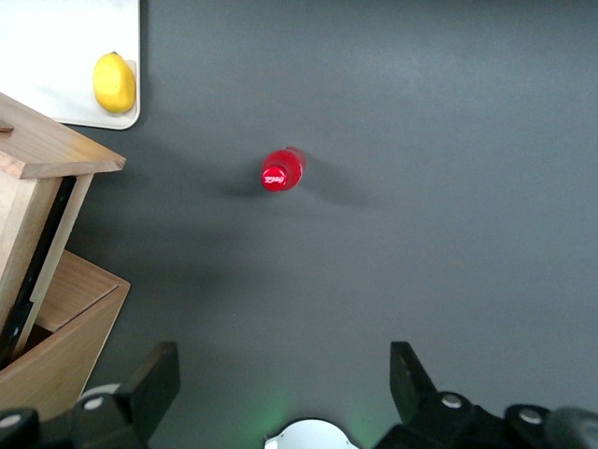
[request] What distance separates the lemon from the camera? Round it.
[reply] 0.50 meters
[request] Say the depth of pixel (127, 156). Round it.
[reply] 0.58 meters
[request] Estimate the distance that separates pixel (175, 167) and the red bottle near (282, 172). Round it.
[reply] 0.27 meters
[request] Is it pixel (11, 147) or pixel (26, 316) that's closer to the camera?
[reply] pixel (11, 147)
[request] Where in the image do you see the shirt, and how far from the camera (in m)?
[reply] not visible
